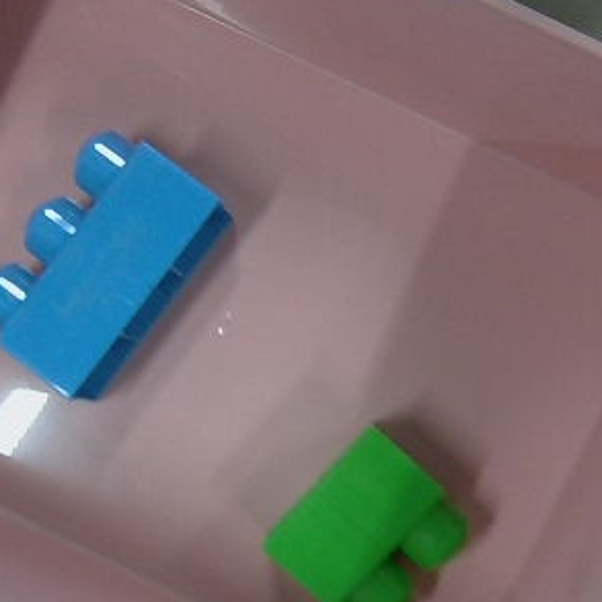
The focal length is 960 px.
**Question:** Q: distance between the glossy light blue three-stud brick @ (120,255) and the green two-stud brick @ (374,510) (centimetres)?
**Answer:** 13.5 centimetres

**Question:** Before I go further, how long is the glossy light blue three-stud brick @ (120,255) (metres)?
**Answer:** 0.093 metres

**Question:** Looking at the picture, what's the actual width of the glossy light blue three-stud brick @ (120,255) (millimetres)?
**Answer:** 59 millimetres

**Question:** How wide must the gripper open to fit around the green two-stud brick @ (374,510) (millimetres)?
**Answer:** 62 millimetres

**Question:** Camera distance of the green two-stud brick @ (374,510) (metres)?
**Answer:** 0.359 metres

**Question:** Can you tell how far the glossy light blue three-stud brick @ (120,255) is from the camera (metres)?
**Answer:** 0.356 metres

